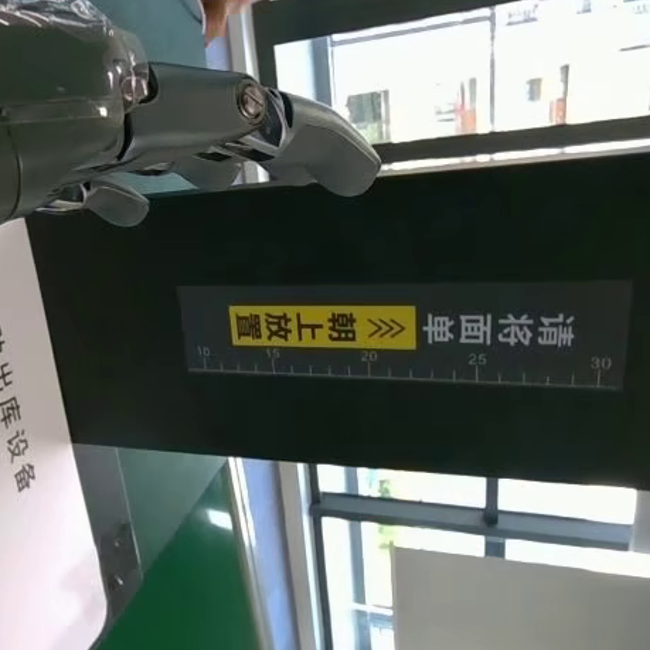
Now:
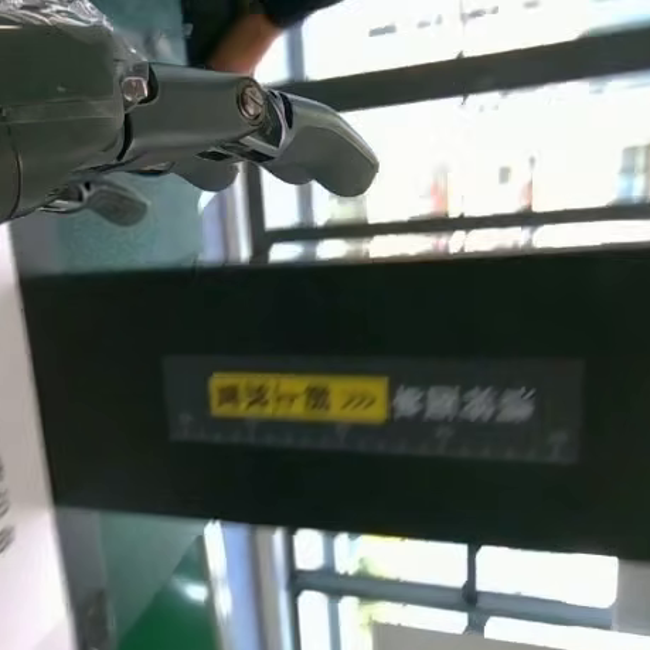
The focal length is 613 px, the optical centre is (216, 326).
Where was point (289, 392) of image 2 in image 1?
[312, 322]
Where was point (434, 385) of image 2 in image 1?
[466, 311]
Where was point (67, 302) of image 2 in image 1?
[74, 232]
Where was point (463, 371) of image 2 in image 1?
[497, 295]
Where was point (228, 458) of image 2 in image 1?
[249, 391]
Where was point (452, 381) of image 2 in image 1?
[485, 306]
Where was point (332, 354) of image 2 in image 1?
[357, 280]
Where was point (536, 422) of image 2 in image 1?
[577, 348]
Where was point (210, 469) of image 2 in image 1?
[230, 403]
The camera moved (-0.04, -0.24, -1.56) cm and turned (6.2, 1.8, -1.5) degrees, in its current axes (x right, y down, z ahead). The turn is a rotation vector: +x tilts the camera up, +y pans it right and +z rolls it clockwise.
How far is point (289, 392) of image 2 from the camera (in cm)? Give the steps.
Same point in image 1: (312, 322)
Lens distortion: small
Without the rotation = (312, 322) rotated by (-6.2, -1.8, 1.5) degrees = (292, 391)
Disparity in x = 292 - 289 = 3 px, too small to triangulate
Depth by eye ≈ 29.9 cm
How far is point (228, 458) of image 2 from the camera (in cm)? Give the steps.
Same point in image 1: (249, 391)
Lens distortion: small
Without the rotation = (249, 391) rotated by (-6.2, -1.8, 1.5) degrees = (227, 460)
Disparity in y = 460 - 458 = 2 px, too small to triangulate
Depth by eye ≈ 31.8 cm
